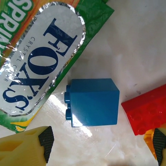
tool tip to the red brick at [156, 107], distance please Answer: 0.065 m.
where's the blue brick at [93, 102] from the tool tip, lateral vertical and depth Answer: 0.008 m left, then 0.013 m up, then 0.019 m forward.
